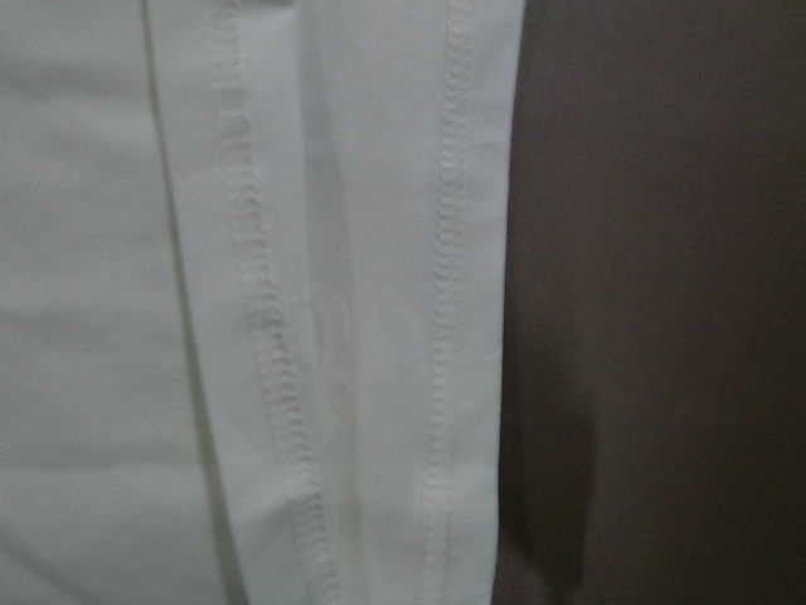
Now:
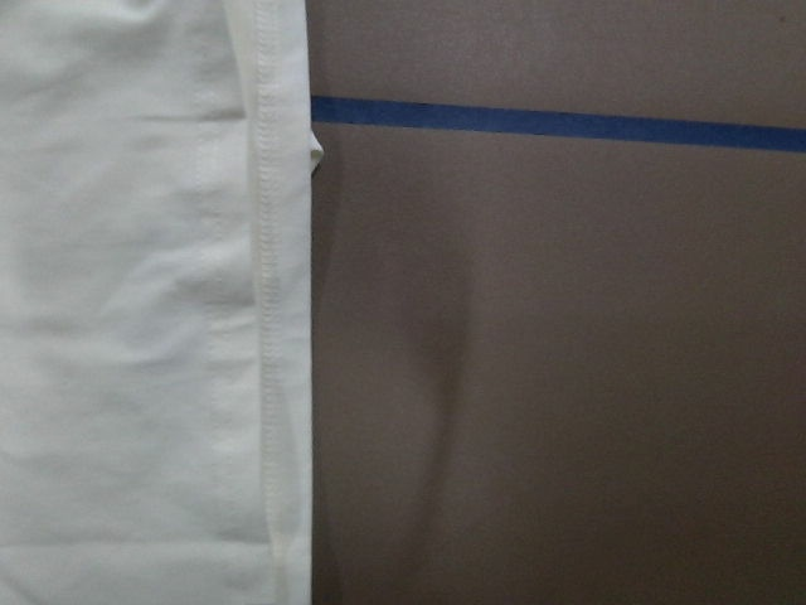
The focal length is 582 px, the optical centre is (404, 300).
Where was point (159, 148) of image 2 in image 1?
out of view
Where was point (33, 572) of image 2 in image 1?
[43, 510]
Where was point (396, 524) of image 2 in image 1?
[616, 444]
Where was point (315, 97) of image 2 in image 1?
out of view
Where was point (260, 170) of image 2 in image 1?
out of view
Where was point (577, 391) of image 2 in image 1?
out of view
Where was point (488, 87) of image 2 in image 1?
out of view
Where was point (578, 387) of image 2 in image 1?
out of view
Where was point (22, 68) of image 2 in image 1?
out of view
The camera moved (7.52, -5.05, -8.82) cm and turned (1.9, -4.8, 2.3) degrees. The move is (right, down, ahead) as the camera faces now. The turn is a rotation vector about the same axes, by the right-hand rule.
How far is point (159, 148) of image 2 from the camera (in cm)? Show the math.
Same point in image 1: out of view, so can't triangulate
Depth by eye ~ 22.0 cm
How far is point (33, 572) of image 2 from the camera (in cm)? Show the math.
Same point in image 1: (43, 510)
Lens distortion: small
With the camera's turn undone = (43, 510) rotated by (-1.9, 4.8, -2.3) degrees = (112, 535)
Parallax in x = 112 - 33 = 79 px
Pixels from centre = 112 - 404 = -292 px
Depth = (focal length * move right - pixels from centre * move ahead) / parallax = (582 * 7.52 - (-292) * (-8.82)) / 79 = (4376.64 - 2575.44) / 79 = 1801.2 / 79 = 22.8 cm
